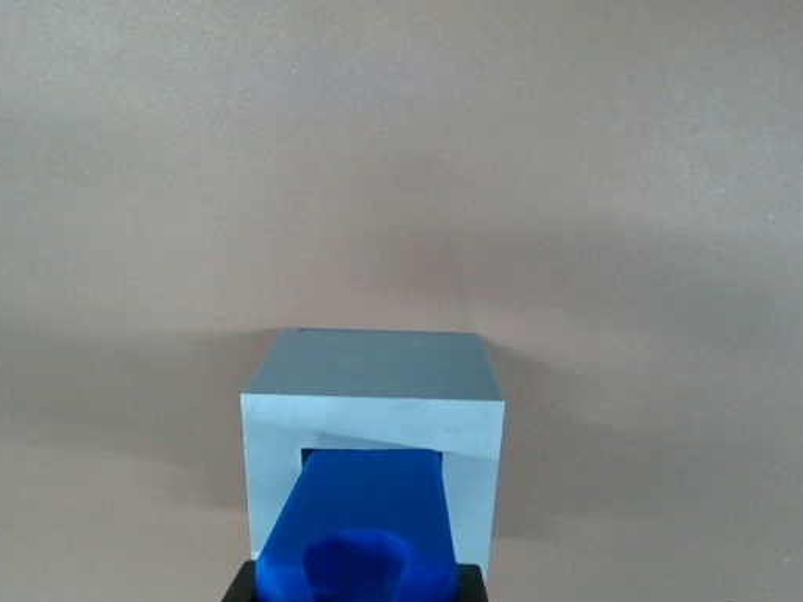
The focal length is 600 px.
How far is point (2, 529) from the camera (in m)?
0.310
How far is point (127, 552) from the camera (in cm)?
31.7
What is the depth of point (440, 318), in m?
0.275
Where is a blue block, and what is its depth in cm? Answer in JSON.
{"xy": [357, 562], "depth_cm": 15.5}
